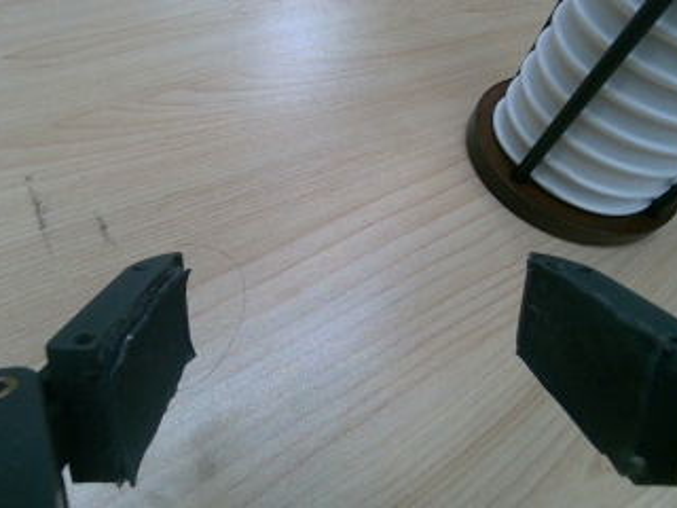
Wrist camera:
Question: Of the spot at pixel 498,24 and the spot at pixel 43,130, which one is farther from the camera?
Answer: spot at pixel 498,24

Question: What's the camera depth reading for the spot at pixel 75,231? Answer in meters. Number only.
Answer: 0.171

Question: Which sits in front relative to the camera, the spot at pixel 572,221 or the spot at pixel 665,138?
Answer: spot at pixel 665,138

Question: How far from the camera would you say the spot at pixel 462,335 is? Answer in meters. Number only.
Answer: 0.182

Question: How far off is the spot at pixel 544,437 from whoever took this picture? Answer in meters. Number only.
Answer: 0.168

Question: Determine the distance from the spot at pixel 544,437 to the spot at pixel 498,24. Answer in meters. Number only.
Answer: 0.255

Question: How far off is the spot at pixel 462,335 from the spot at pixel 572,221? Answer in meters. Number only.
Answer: 0.077

